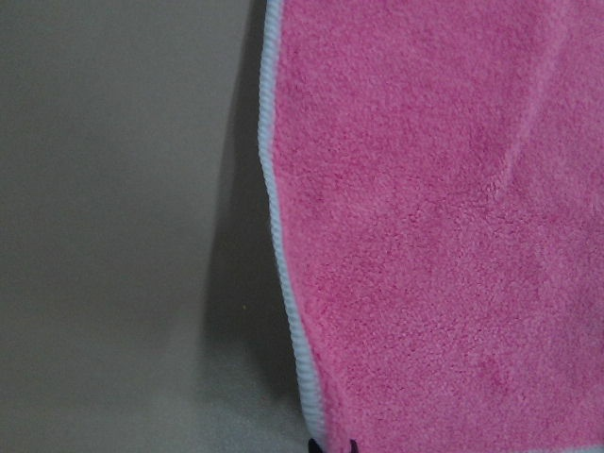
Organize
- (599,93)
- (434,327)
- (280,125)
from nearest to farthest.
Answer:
(280,125) → (434,327) → (599,93)

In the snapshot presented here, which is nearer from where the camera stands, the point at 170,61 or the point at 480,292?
the point at 170,61

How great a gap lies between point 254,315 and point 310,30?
0.358 ft

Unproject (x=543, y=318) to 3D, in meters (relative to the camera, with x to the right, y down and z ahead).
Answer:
(0.117, 0.044, 0.213)

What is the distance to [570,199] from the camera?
0.703 feet

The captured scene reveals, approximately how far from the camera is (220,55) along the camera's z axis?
15.4cm

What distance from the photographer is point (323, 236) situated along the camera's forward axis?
17.1 cm

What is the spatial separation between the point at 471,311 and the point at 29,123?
187 mm

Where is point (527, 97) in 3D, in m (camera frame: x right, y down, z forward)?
(0.102, -0.059, 0.198)

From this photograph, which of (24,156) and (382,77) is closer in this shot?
(24,156)

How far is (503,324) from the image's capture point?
20.5 centimetres

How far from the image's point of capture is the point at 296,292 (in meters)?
0.17

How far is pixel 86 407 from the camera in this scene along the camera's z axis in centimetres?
15.0

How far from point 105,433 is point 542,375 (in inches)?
7.78

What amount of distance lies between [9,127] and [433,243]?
161 mm

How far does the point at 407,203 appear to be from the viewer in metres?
0.18

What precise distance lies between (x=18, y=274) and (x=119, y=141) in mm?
53

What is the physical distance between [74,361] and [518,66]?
0.705 ft

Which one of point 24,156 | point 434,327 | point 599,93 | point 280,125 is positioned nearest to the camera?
point 24,156

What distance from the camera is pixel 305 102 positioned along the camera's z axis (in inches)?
6.49

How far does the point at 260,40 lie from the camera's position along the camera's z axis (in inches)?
6.24

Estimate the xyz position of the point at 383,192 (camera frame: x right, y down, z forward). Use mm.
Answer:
(33, -15, 177)
